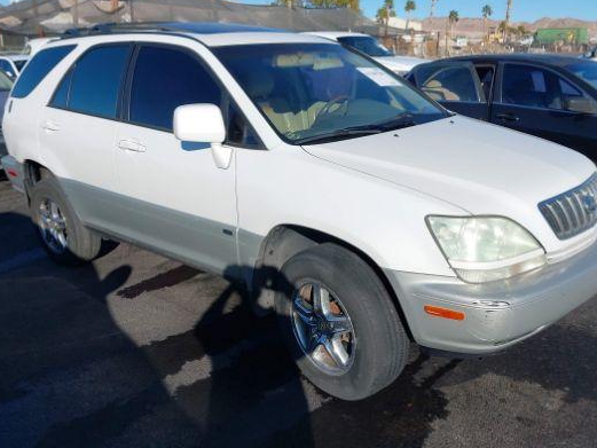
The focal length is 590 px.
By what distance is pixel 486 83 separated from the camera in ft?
22.3

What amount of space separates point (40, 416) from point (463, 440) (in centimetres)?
209

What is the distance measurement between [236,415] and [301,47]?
7.97ft

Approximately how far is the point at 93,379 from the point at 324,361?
4.32 ft

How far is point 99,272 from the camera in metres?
4.91

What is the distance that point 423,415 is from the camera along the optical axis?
2912mm

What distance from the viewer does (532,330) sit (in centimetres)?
262

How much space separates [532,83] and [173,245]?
15.0 ft

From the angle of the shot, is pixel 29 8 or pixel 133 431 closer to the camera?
pixel 133 431

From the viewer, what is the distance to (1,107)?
832 centimetres

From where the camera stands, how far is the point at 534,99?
6.36 m

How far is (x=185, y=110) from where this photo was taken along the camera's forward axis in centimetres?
308

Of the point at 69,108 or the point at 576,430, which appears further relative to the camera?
the point at 69,108

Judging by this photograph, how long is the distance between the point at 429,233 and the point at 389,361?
0.66 m

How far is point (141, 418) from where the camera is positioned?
2.94 m

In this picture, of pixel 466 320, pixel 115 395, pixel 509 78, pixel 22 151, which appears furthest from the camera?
pixel 509 78

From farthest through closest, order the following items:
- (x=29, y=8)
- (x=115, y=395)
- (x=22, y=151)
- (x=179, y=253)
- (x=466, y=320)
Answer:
(x=29, y=8) > (x=22, y=151) > (x=179, y=253) > (x=115, y=395) > (x=466, y=320)

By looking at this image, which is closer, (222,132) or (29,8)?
(222,132)

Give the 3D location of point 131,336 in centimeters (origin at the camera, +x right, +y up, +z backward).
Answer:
(-108, -73, -380)

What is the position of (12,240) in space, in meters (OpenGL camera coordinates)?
(-2.83, -0.16, -5.81)

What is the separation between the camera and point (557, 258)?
2767 mm

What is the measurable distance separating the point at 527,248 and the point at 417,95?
1.94 m

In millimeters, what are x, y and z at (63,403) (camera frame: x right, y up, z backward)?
(-1233, -945, -3081)
